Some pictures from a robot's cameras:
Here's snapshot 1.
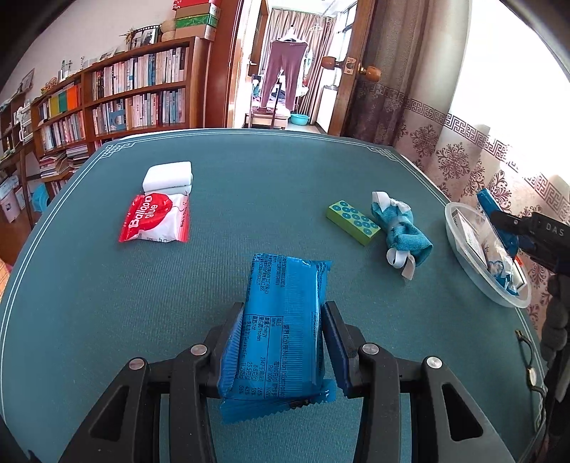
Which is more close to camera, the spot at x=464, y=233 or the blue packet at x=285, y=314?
The blue packet at x=285, y=314
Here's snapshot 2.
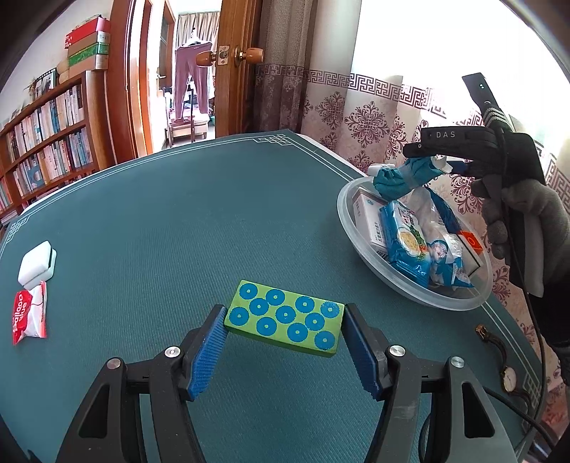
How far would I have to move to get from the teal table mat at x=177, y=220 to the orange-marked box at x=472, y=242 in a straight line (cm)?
About 36.0 centimeters
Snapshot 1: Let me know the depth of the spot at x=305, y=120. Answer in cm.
About 346.8 centimeters
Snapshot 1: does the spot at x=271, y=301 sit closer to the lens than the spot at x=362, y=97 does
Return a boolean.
True
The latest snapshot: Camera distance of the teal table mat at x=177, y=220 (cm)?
About 23.3 centimeters
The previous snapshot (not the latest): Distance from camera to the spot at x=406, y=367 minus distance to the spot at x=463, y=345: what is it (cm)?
About -8.6 centimeters
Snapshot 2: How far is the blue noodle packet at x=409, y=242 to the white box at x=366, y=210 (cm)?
About 6.5 centimeters
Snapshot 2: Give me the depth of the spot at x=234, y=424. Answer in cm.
About 10.7 centimeters
